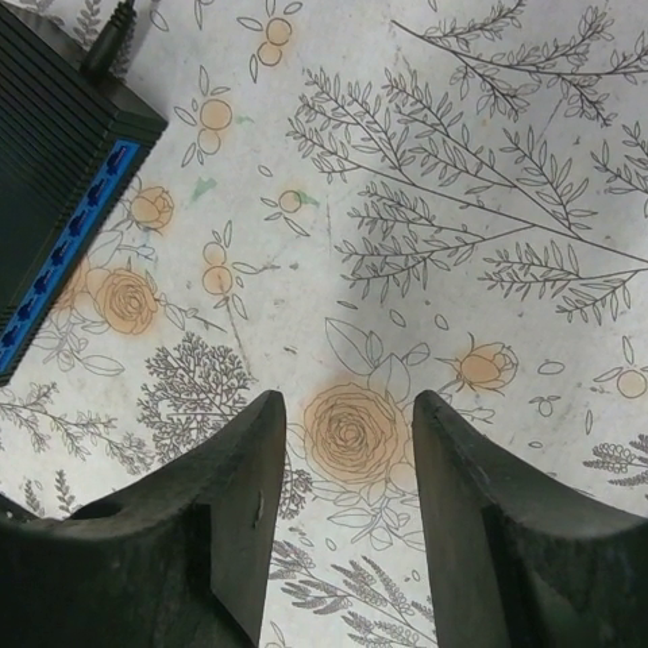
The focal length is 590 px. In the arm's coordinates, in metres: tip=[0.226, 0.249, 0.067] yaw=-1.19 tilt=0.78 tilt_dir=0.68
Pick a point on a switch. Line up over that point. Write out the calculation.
Switch: at (4, 203)
Going straight down, the gripper lands at: (400, 358)
Offset right in the picture ≈ -0.143 m
Offset up in the picture ≈ 0.057 m
Picture right, in the arm's axes = (cos(yaw), sin(yaw)) = (cos(-1.19), sin(-1.19)) = (0.372, -0.928)
Picture up, in the arm's axes = (-sin(yaw), cos(yaw)) = (0.928, 0.372)
Move = offset right × picture right + offset up × picture up = -0.143 × (0.372, -0.928) + 0.057 × (0.928, 0.372) = (0.000, 0.154) m
New position = tip + move = (0.226, 0.249) + (0.000, 0.154) = (0.226, 0.403) m
Distance to move = √(0.000² + 0.154²) = 0.154 m
Already lined up (within 0.02 m)? 0.154 ≥ 0.02, so no
